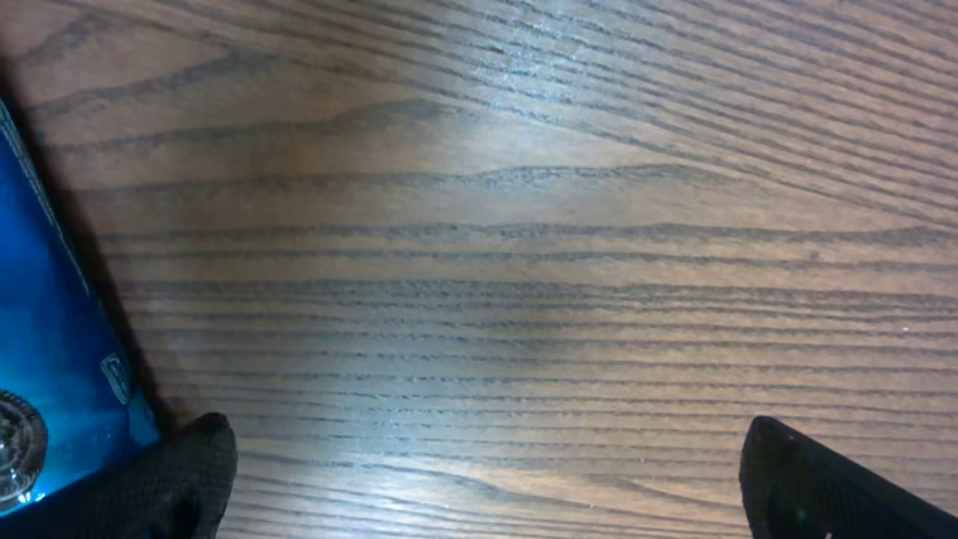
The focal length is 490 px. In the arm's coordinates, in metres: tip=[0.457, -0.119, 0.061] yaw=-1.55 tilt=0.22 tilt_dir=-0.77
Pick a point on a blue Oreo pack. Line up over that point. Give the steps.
Blue Oreo pack: pixel (75, 410)
Spot straight below the gripper: (447, 313)
Gap right in the picture ≈ -0.098 m
Gap up in the picture ≈ -0.012 m
Picture right, in the arm's axes = (cos(yaw), sin(yaw)) = (cos(-1.55), sin(-1.55)) = (0.021, -1.000)
Picture up, in the arm's axes = (-sin(yaw), cos(yaw)) = (1.000, 0.021)
Move = gap right × picture right + gap up × picture up = -0.098 × (0.021, -1.000) + (-0.012) × (1.000, 0.021) = (-0.014, 0.098) m
New position = tip + move = (0.457, -0.119) + (-0.014, 0.098) = (0.443, -0.021) m
Distance to move = √((-0.014)² + 0.098²) = 0.099 m
Lined up already (within 0.02 m)? 0.099 ≥ 0.02, so no
